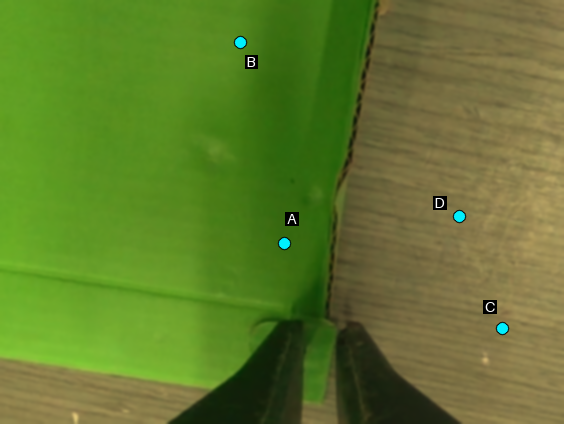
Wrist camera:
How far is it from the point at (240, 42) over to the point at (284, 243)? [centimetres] 4.4
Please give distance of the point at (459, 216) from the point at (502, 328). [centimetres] 3.0
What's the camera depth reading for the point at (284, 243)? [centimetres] 14.4
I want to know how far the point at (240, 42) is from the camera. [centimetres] 13.4
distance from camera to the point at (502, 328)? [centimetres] 14.8
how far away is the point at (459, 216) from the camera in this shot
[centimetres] 14.1
